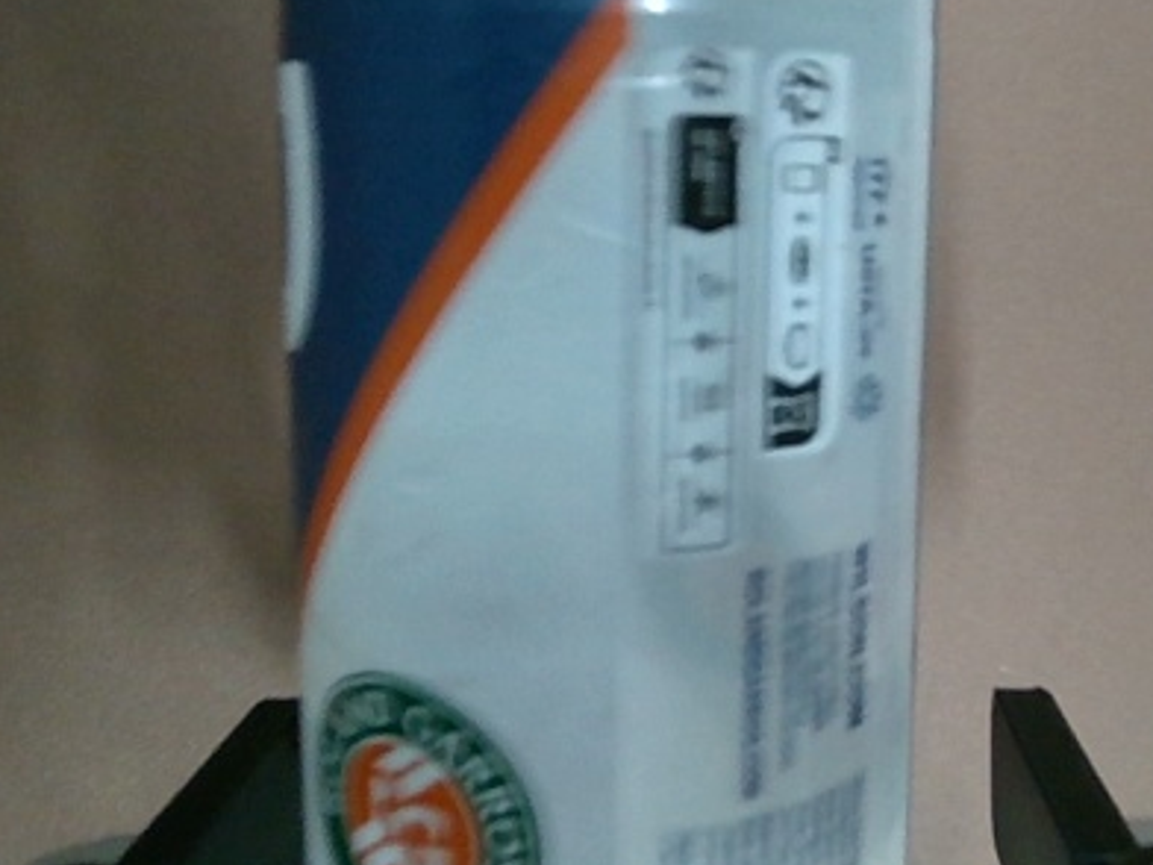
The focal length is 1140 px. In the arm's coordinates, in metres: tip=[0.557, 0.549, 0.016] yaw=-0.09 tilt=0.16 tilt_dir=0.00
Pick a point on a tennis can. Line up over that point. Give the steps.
Tennis can: at (607, 354)
Where the gripper would land: (658, 713)
Gap right in the image ~ -0.009 m
Gap up in the image ~ 0.060 m
Image right, in the arm's axes = (cos(yaw), sin(yaw)) = (cos(-0.09), sin(-0.09)) = (0.996, -0.090)
Image up, in the arm's axes = (-sin(yaw), cos(yaw)) = (0.090, 0.996)
Move = gap right * image right + gap up * image up = -0.009 * (0.996, -0.090) + 0.060 * (0.090, 0.996) = (-0.004, 0.061) m
Goal = tip + move = (0.557, 0.549) + (-0.004, 0.061) = (0.553, 0.610) m
Length of the move = sqrt((-0.004)**2 + 0.061**2) = 0.061 m
Already lined up (within 0.02 m)? 0.061 >= 0.02, so no
